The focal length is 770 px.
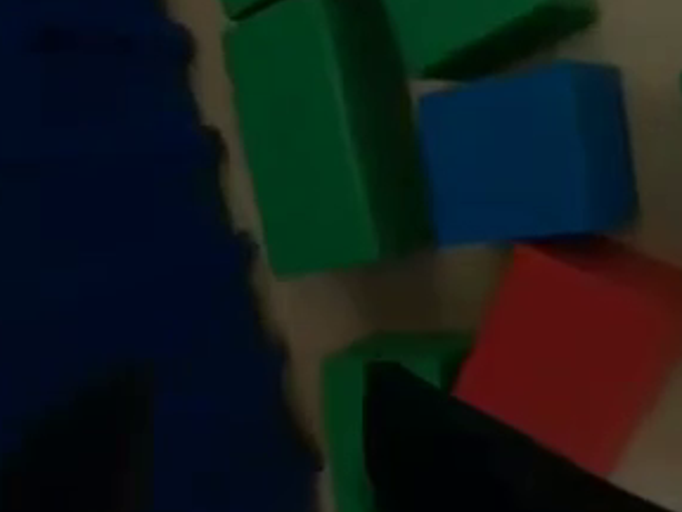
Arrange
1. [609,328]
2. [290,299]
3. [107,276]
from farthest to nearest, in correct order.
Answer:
1. [290,299]
2. [107,276]
3. [609,328]

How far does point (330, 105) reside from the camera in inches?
6.51

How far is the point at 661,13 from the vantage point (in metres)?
0.157

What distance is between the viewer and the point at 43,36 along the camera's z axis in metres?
0.168

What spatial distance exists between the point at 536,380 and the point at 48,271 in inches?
3.91

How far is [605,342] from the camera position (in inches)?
5.57

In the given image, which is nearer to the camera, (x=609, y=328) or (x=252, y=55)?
(x=609, y=328)

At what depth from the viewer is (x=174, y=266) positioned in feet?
0.618

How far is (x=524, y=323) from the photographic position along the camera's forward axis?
148mm

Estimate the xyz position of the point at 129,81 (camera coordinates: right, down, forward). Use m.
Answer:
(-0.055, -0.045, 0.192)

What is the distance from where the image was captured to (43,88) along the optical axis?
0.542ft

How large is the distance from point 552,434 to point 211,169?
0.370 ft

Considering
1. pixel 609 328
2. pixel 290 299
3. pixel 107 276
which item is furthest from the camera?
pixel 290 299

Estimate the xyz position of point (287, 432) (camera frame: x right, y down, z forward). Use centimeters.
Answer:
(-1.5, 4.8, 21.1)

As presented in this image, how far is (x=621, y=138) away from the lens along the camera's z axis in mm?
159

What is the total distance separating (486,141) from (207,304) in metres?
0.084

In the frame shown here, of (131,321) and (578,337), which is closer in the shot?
(578,337)

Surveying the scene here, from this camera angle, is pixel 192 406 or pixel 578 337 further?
pixel 192 406

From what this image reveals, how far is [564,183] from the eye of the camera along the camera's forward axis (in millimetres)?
143

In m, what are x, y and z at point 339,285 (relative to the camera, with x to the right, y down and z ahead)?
(-0.001, 0.008, 0.208)

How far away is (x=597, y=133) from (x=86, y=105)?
11.0cm

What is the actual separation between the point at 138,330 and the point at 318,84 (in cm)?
6.9
